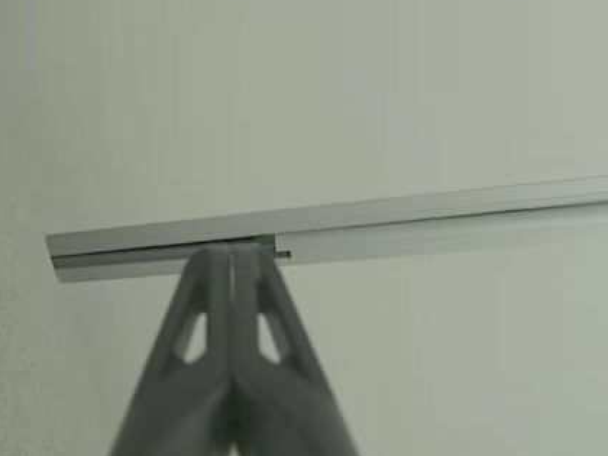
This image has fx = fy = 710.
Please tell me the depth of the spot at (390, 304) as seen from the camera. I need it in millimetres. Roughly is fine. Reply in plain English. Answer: Maybe 800 millimetres.
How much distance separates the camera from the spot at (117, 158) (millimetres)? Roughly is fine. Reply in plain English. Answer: Estimated at 713 millimetres.
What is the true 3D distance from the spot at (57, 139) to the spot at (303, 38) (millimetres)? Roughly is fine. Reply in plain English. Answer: Close to 265 millimetres.
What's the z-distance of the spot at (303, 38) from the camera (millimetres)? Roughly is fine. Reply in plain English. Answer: Its depth is about 669 millimetres.
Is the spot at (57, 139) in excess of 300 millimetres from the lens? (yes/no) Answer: Yes
